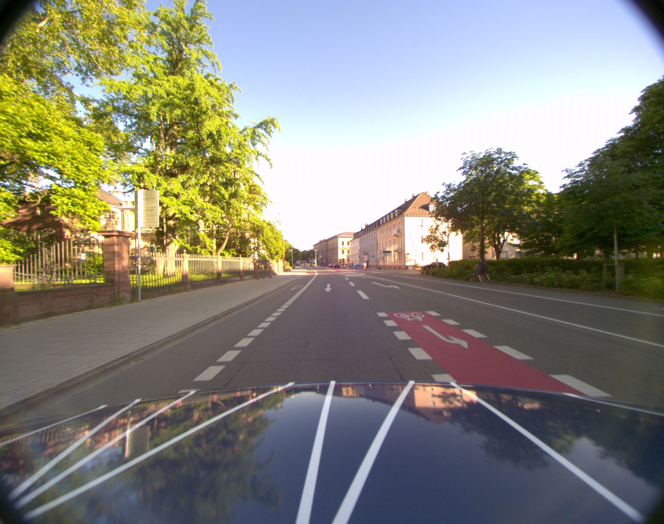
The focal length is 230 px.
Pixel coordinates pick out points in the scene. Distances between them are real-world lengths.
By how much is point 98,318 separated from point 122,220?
35.0 m

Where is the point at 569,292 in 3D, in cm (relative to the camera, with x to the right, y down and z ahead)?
(1170, 140, 1156)

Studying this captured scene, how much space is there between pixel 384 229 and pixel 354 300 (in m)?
52.4

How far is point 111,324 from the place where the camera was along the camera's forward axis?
6.53 metres

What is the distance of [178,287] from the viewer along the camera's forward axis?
12210mm

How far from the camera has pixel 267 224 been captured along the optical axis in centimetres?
2625

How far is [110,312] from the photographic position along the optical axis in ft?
26.4

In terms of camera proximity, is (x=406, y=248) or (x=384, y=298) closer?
(x=384, y=298)

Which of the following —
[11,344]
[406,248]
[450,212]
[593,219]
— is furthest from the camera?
[406,248]

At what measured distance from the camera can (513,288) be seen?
1472 centimetres

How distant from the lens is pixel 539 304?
8807 mm

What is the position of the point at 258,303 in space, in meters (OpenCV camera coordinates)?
(-3.46, 1.80, 10.72)

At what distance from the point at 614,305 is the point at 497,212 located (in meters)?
11.2

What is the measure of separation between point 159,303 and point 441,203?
18.7 m

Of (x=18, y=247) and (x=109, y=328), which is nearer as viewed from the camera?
(x=109, y=328)

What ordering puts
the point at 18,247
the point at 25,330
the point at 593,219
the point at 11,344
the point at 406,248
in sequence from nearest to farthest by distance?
the point at 11,344 < the point at 25,330 < the point at 18,247 < the point at 593,219 < the point at 406,248

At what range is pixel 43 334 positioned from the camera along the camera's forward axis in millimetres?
5601

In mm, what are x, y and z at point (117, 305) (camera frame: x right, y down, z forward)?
(-7909, 1491, 8544)

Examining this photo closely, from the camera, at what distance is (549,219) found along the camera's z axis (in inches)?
1010

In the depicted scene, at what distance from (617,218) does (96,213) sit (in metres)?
21.6

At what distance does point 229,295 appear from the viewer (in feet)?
40.1

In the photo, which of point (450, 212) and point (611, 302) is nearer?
point (611, 302)

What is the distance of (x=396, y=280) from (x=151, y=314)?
17.1 m
